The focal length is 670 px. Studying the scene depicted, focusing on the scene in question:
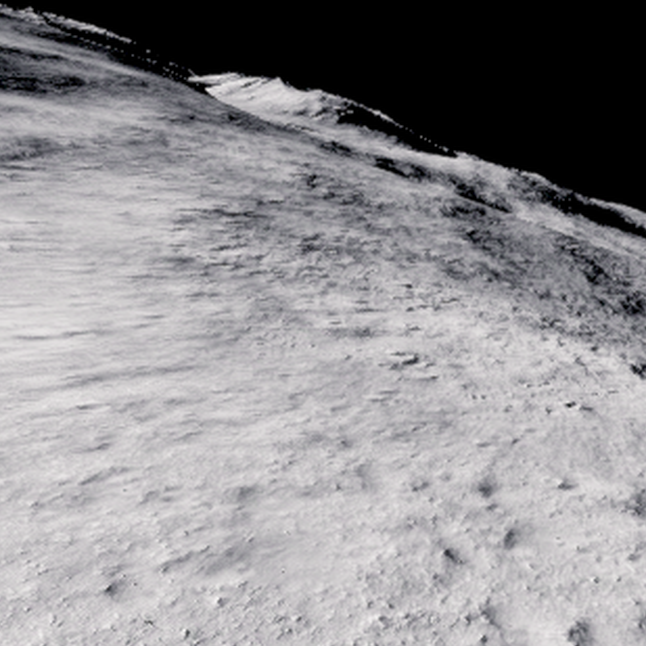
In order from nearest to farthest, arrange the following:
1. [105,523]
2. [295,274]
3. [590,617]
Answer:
[590,617] < [105,523] < [295,274]

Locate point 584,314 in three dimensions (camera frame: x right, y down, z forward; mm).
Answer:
(21162, -616, 51298)

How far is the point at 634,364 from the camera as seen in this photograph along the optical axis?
102ft

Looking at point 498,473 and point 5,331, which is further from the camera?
point 5,331

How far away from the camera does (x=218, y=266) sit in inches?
1419

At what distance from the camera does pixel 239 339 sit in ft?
70.0

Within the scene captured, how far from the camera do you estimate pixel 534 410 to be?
17573mm

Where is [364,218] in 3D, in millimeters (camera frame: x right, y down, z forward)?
(4601, -10771, 68265)

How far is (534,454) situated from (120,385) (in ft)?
29.0

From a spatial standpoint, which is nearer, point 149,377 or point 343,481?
point 343,481

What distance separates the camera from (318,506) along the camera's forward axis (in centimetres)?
1020

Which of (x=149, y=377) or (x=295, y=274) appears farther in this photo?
(x=295, y=274)

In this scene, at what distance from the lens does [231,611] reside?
7.56 metres

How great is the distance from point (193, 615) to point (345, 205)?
6685cm

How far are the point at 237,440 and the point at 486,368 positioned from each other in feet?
39.5

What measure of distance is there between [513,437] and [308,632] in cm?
870

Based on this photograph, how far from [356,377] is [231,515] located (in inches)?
353

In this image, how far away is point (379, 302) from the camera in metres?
34.1

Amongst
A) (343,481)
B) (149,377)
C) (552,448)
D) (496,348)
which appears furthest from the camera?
(496,348)

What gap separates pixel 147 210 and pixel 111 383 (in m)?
36.1

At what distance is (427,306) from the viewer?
35.9 meters

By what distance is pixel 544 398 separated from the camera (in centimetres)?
1933

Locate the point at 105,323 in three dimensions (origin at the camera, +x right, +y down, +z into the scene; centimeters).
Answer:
(-629, -8, 2161)
